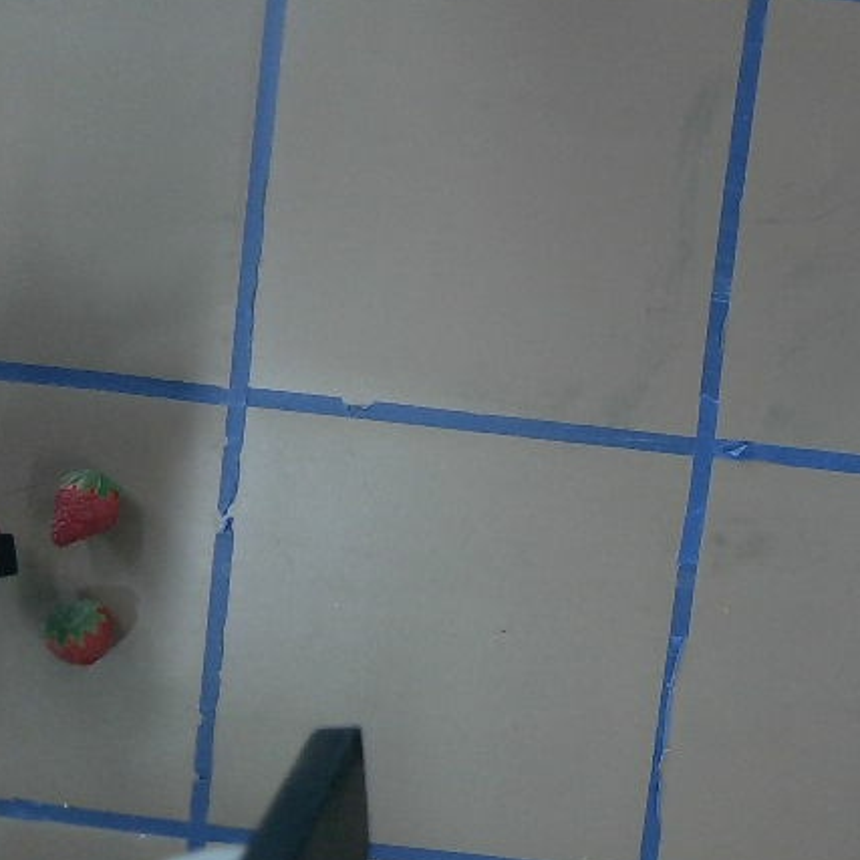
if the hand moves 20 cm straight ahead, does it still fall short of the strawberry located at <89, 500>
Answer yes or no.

Yes.

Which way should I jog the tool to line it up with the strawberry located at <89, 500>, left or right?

Left, I think.

